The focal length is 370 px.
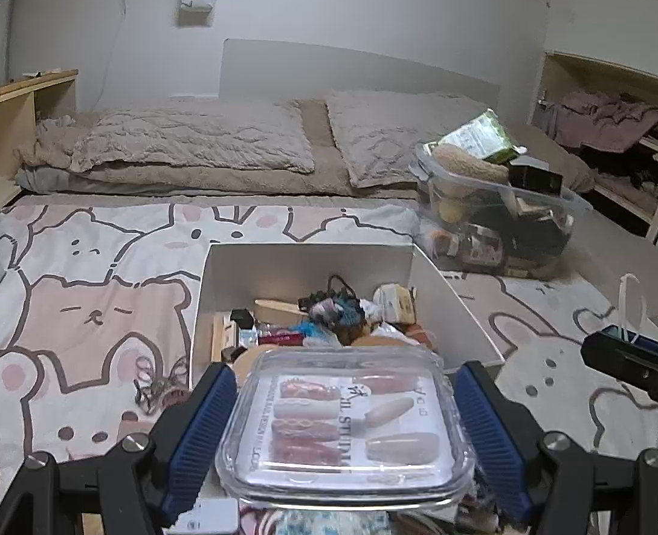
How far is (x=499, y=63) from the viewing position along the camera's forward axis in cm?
133.1

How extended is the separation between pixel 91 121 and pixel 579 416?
4.366 ft

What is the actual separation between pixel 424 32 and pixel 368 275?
3.854 feet

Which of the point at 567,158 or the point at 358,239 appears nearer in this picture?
the point at 358,239

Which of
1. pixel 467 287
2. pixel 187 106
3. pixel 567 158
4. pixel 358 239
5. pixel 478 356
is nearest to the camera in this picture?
pixel 478 356

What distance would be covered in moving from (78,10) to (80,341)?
4.052ft

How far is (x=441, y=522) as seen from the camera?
0.26 m

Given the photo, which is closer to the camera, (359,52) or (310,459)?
(310,459)

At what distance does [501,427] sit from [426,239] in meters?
0.71

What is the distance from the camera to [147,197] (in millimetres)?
872

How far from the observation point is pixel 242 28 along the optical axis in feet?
3.53

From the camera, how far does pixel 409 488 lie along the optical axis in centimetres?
8.9

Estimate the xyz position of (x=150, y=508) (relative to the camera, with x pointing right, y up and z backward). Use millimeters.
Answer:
(-37, -49, -57)

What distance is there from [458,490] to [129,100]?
144.7 cm

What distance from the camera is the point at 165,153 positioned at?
0.85m

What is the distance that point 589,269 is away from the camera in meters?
0.80

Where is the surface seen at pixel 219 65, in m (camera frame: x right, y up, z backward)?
(-0.392, 0.713, -1.135)

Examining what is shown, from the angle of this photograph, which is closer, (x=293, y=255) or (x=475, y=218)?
(x=293, y=255)

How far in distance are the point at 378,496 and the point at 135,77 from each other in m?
1.43

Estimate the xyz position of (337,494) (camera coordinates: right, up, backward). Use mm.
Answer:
(2, -64, -90)

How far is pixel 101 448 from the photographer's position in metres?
0.31

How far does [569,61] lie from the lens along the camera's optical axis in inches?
49.28

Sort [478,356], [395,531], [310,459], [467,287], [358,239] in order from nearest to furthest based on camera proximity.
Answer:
[310,459]
[395,531]
[478,356]
[467,287]
[358,239]
